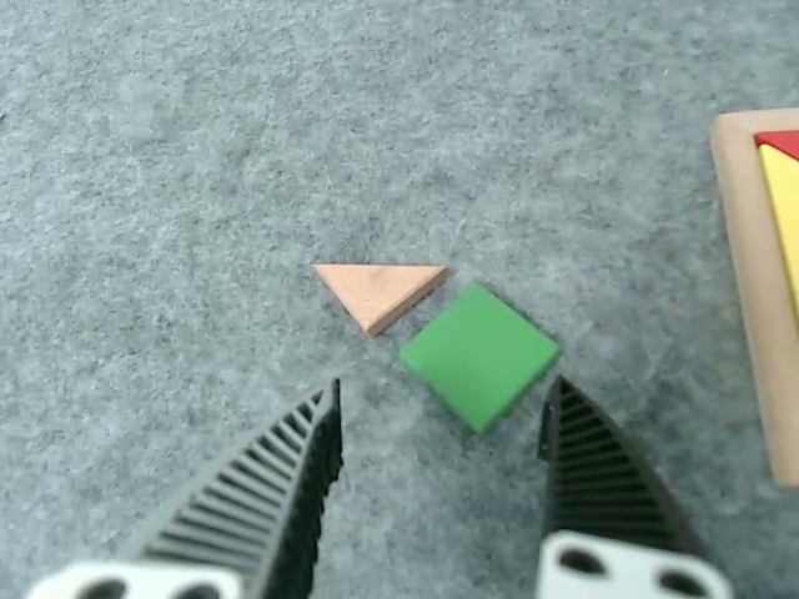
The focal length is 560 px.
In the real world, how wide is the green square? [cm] 3.4 cm
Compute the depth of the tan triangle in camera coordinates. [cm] 18.7 cm
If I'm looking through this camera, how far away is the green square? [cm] 16.5 cm
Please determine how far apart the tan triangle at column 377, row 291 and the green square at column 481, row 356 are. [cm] 4.3 cm
